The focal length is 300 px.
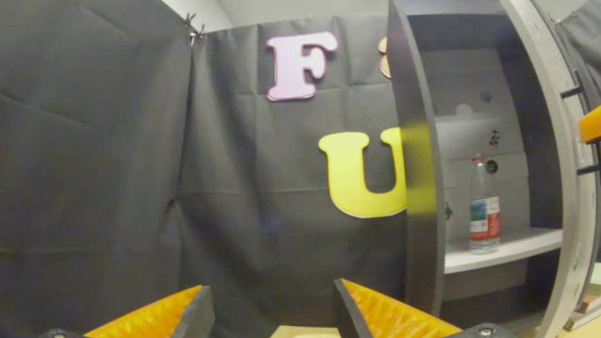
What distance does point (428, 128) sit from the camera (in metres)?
0.48

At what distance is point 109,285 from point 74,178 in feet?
1.17

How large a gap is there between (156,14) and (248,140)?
72.9cm

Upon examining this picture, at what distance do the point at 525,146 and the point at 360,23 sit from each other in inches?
34.84

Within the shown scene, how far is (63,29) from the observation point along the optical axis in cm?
52.2

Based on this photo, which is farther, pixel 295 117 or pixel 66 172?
pixel 295 117

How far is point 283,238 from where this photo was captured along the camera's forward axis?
3.054 ft

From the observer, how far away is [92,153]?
65.9 centimetres

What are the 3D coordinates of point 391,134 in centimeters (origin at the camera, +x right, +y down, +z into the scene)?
(30.7, -12.7, 94.6)

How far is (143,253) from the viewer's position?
0.80 m

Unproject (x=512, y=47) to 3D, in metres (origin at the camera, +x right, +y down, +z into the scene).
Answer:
(0.635, -0.372, 0.627)

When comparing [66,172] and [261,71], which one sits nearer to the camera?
[66,172]

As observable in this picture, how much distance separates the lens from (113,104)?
746 mm

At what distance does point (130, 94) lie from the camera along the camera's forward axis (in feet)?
2.68

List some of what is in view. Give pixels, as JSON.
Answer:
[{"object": "pale cabinet door", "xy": [579, 204]}]

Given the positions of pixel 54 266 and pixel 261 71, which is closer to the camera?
pixel 54 266

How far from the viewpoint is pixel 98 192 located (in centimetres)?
66.7

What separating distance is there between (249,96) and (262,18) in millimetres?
2092
